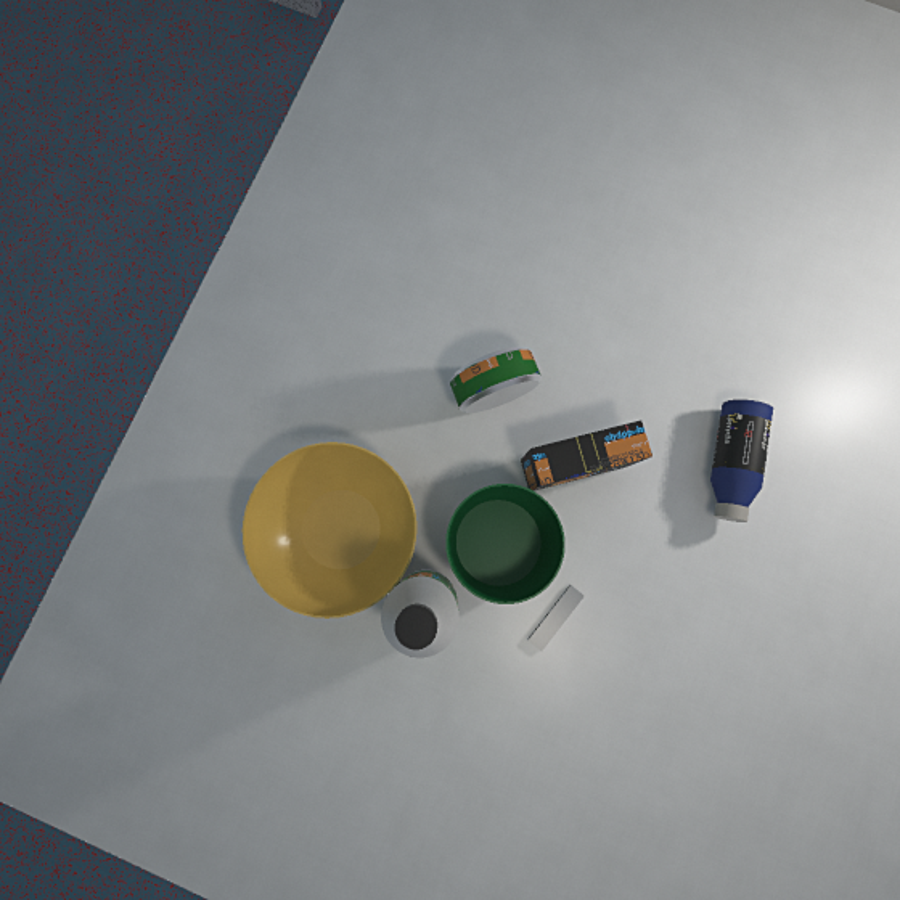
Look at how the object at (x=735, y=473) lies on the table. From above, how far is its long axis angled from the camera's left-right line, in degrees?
78
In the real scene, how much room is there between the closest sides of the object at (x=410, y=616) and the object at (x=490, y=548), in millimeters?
9
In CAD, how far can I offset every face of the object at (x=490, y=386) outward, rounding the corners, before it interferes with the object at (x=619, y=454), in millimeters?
60
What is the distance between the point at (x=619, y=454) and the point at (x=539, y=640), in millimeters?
199
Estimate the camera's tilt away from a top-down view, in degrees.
8
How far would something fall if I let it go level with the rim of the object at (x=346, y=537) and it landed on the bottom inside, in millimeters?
55
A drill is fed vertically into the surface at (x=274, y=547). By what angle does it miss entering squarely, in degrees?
50
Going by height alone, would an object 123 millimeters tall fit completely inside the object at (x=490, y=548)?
nope
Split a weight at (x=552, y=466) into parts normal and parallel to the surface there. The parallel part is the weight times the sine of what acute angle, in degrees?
0
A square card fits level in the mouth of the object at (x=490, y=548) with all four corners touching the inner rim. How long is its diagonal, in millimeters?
101
